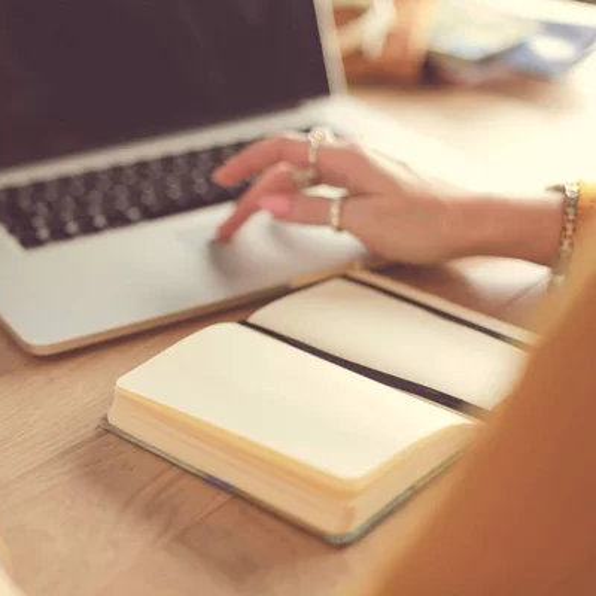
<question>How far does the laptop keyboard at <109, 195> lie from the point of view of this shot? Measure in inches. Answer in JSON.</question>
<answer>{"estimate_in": 39.3}</answer>
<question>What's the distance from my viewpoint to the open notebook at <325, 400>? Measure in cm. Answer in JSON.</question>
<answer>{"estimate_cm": 75.0}</answer>
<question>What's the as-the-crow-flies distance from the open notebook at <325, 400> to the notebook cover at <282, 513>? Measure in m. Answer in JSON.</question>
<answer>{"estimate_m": 0.068}</answer>
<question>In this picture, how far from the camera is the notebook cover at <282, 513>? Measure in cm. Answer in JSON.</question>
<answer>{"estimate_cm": 71.2}</answer>
